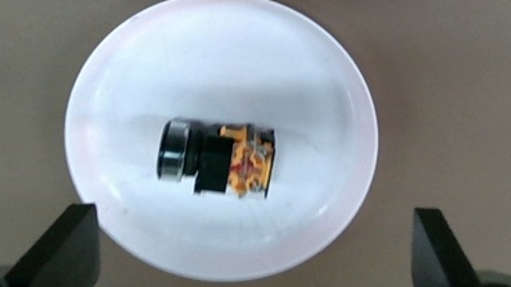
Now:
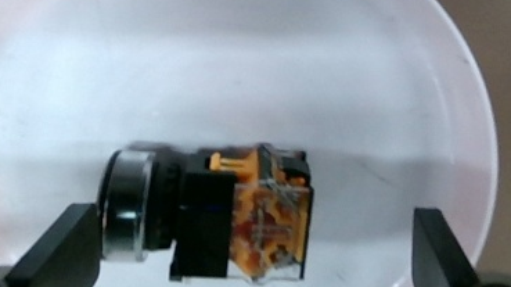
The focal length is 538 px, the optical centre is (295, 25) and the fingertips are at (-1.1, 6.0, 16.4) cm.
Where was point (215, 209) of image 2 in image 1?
[221, 155]
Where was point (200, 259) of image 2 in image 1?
[211, 182]
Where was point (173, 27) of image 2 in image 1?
[205, 54]
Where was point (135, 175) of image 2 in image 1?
[179, 135]
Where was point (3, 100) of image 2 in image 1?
[106, 88]
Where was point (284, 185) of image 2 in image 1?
[260, 145]
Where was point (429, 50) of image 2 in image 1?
[347, 78]
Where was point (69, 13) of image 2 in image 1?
[148, 43]
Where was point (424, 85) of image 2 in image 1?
[343, 97]
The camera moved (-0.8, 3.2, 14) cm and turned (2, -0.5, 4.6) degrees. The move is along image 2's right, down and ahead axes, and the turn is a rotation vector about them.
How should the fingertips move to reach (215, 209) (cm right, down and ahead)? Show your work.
In image 1: (221, 155)
Lens distortion: small
With the camera's turn undone = (221, 155) rotated by (-2, 0.5, -4.6) degrees = (237, 180)
Parallax in y = 180 - 209 = -29 px
Pixels from centre = 180 - 25 = 155 px
Depth = (focal length · move down - pixels from centre · move ahead) / parallax = (538 · 3.2 - 155 · 14) / (-29) = (1721.6 - 2170) / (-29) = -448.4 / (-29) = 15.5 cm
Right of the camera = (x - centre x) · depth / focal length = (215 - 295) · 15.5 / 538 = -2.3 cm
Down from the camera = (y - centre y) · depth / focal length = (209 - 25) · 15.5 / 538 = 5.3 cm
From the fingertips = (right, down, depth) - fingertips = (-2.3, 5.3, 15.5) - (-1.1, 6.0, 16.4) = (-1.2, -0.7, -0.9) cm
Would the fingertips close on that exact spot? yes
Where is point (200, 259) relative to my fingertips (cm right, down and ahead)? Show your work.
In image 1: (211, 182)
Lens distortion: small
With the camera's turn undone = (211, 182) rotated by (-2, 0.5, -4.6) degrees = (229, 209)
Parallax in y = 209 - 259 = -50 px
Pixels from centre = 209 - 25 = 184 px
Depth = (focal length · move down - pixels from centre · move ahead) / parallax = (538 · 3.2 - 184 · 14) / (-50) = (1721.6 - 2576) / (-50) = -854.4 / (-50) = 17.1 cm
Right of the camera = (x - centre x) · depth / focal length = (200 - 295) · 17.1 / 538 = -3.0 cm
Down from the camera = (y - centre y) · depth / focal length = (259 - 25) · 17.1 / 538 = 7.4 cm
From the fingertips = (right, down, depth) - fingertips = (-3.0, 7.4, 17.1) - (-1.1, 6.0, 16.4) = (-1.9, 1.4, 0.7) cm
Would the fingertips close on that exact spot? maybe
